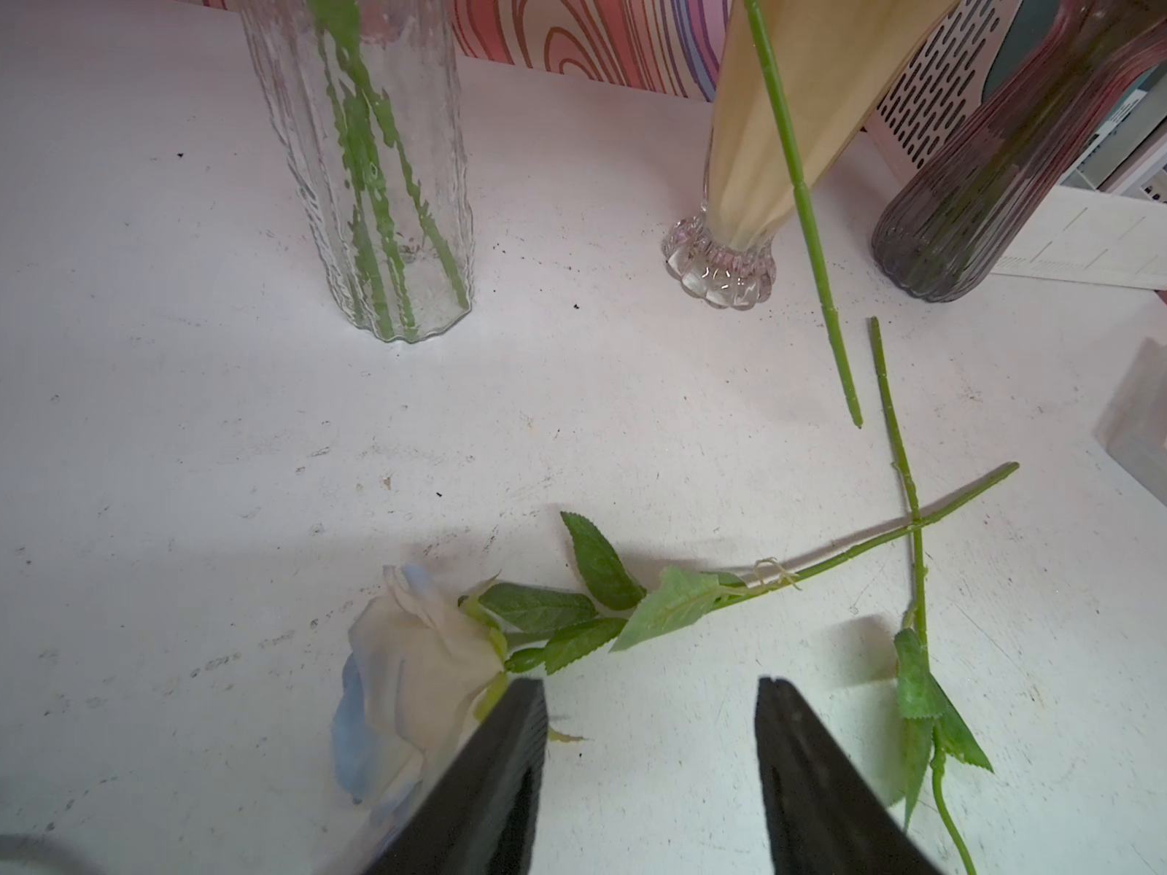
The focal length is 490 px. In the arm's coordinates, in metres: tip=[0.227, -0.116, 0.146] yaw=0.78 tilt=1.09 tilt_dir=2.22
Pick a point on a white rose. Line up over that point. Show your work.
White rose: at (423, 660)
Spot straight below the gripper: (565, 750)
Offset right in the picture ≈ -0.056 m
Offset up in the picture ≈ 0.020 m
Picture right, in the arm's axes = (cos(yaw), sin(yaw)) = (cos(0.78), sin(0.78)) = (0.711, 0.703)
Picture up, in the arm's axes = (-sin(yaw), cos(yaw)) = (-0.703, 0.711)
Move = offset right · picture right + offset up · picture up = -0.056 · (0.711, 0.703) + 0.020 · (-0.703, 0.711) = (-0.054, -0.025) m
New position = tip + move = (0.227, -0.116) + (-0.054, -0.025) = (0.173, -0.141) m
Distance to move = √((-0.054)² + (-0.025)²) = 0.060 m
Already lined up (within 0.02 m)? 0.060 ≥ 0.02, so no
